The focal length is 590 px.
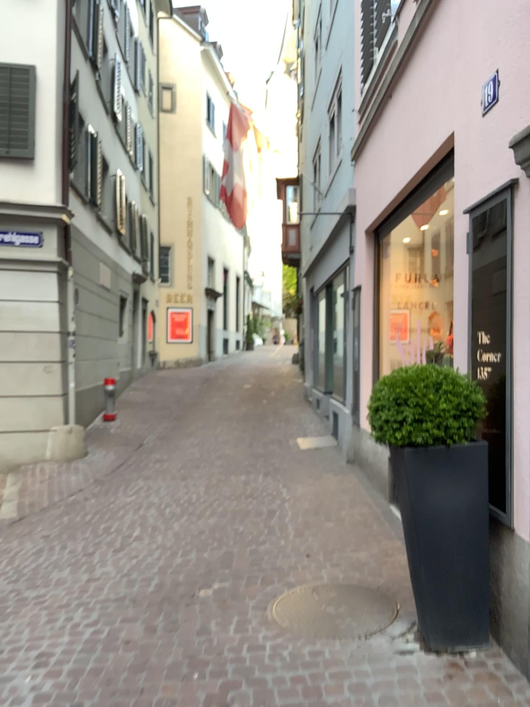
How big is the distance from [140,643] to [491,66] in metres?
3.41

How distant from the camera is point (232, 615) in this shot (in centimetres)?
333

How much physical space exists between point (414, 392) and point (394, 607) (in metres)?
1.37

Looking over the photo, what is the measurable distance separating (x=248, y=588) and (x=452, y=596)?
1399mm

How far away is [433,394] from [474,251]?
0.79 m

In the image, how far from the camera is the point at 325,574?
152 inches

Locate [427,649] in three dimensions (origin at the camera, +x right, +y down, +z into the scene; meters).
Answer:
(0.78, 1.45, 2.82)

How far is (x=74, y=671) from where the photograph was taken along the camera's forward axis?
2.84 metres

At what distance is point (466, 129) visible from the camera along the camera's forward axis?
323cm

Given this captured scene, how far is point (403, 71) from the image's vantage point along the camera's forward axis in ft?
15.4

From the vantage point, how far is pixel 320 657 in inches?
112

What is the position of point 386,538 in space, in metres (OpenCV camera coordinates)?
(0.94, 1.47, 4.53)

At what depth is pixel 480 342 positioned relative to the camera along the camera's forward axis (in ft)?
9.86

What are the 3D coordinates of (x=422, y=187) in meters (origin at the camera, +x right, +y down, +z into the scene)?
(1.16, -1.15, 4.32)

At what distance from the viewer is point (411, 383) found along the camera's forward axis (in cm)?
286

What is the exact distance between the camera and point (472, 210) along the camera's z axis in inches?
120

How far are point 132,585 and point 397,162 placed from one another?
370 centimetres
